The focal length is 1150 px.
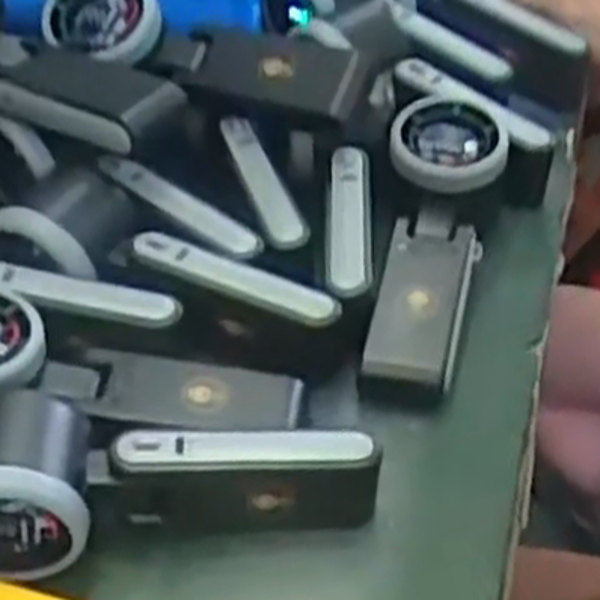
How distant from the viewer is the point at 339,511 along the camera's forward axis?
451mm

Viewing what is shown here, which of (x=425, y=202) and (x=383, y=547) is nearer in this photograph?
(x=383, y=547)

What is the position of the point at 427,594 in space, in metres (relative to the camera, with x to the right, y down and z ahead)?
(0.052, 0.122, 0.464)

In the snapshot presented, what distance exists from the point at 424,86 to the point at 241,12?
0.131 meters

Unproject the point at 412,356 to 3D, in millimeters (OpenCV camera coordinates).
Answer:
(50, 25, 512)

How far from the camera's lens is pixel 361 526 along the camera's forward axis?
18.03 inches

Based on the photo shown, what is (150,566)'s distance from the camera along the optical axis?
453 millimetres

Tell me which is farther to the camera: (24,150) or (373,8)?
(373,8)

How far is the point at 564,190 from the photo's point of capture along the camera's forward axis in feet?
2.034

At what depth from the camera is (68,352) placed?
1.648 feet

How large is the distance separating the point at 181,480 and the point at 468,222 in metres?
0.206

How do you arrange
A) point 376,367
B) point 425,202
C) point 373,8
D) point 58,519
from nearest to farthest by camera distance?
point 58,519, point 376,367, point 425,202, point 373,8

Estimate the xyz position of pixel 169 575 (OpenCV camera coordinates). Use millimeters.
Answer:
(-52, 109, 452)

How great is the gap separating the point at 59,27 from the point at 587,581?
66.1cm

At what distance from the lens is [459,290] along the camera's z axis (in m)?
0.536

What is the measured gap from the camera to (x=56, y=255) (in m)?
0.525

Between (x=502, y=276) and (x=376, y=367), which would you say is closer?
(x=376, y=367)

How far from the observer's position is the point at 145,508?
444mm

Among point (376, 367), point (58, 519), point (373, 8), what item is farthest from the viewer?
point (373, 8)

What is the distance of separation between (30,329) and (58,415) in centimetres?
3.9

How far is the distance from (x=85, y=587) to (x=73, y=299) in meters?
0.125

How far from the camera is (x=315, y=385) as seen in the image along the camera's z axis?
1.727ft

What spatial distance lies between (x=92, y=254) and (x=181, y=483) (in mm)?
142
